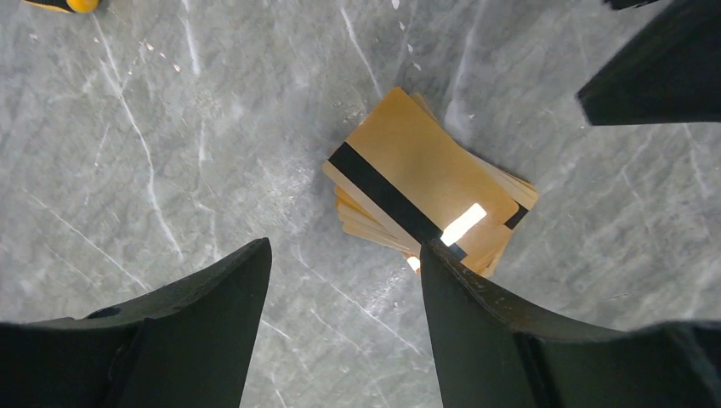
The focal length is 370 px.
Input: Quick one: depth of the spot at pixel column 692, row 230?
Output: 187 mm
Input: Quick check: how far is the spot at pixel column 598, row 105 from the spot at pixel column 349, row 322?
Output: 169 mm
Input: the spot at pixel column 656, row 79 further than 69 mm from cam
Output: yes
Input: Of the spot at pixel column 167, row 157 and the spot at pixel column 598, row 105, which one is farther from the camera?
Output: the spot at pixel column 167, row 157
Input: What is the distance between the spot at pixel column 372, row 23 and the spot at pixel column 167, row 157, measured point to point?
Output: 128 mm
